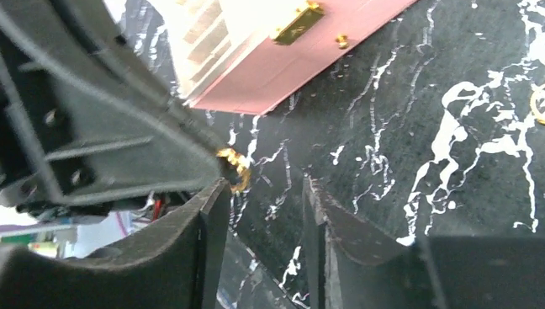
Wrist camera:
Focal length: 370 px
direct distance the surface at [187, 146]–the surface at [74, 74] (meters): 0.053
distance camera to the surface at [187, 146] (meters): 0.151
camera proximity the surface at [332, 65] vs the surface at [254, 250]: surface at [332, 65]
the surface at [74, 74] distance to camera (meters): 0.145
